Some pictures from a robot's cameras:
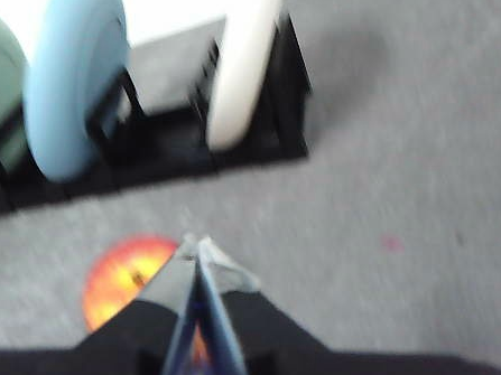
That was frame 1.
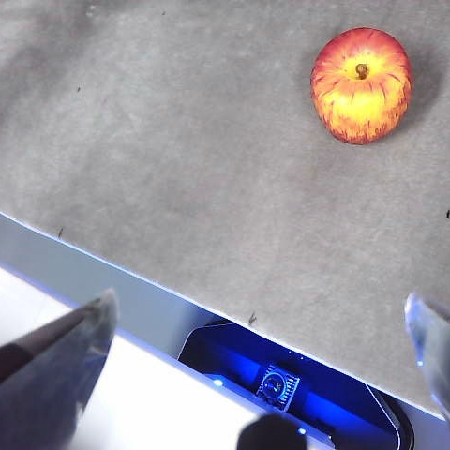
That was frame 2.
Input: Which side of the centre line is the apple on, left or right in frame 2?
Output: right
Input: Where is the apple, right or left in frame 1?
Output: left
